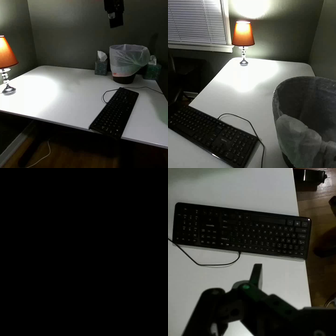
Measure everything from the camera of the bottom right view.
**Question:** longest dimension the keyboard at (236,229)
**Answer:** 44.2 centimetres

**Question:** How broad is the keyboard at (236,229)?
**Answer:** 13.2 centimetres

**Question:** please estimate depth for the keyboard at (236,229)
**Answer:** 54.9 centimetres

